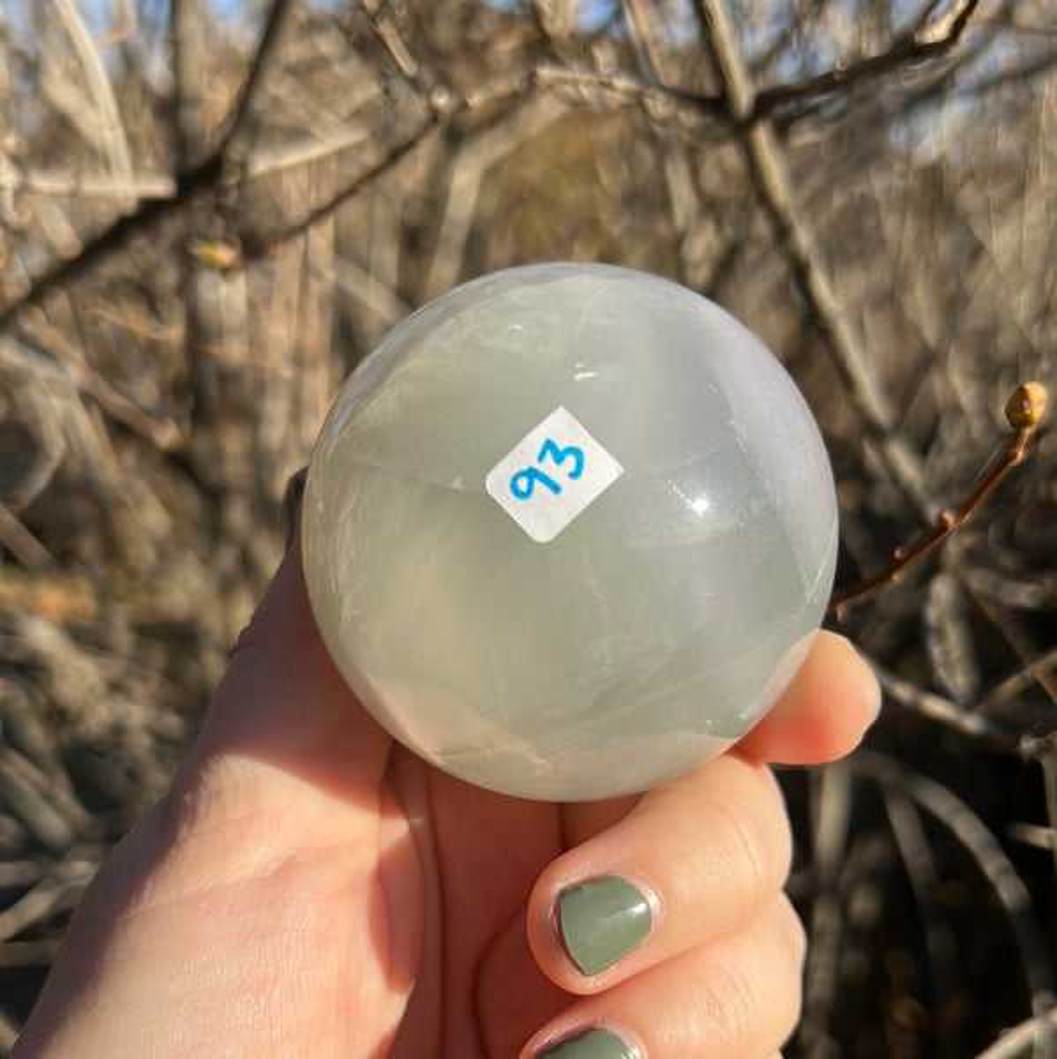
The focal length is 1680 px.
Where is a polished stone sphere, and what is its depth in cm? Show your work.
Position in the image: (567, 530)
Opposite edges: (440, 763), (699, 297)
Size in pixels = √((699 - 440)² + (763 - 297)²) = 533 px
Actual size ≈ 6.3 cm
Distance from the camera = focal length × actual size / size in pixels = 1680 × 6.3 / 533 = 19.9 cm
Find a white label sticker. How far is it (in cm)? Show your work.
Position in the image: (551, 475)
Opposite edges: (509, 514), (593, 438)
Size in pixels = √((593 - 509)² + (514 - 438)²) = 113 px
Actual size ≈ 1.3 cm
Distance from the camera = focal length × actual size / size in pixels = 1680 × 1.3 / 113 = 19.3 cm
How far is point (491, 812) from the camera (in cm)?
25.0
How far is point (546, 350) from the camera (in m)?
0.20
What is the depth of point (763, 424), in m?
0.20
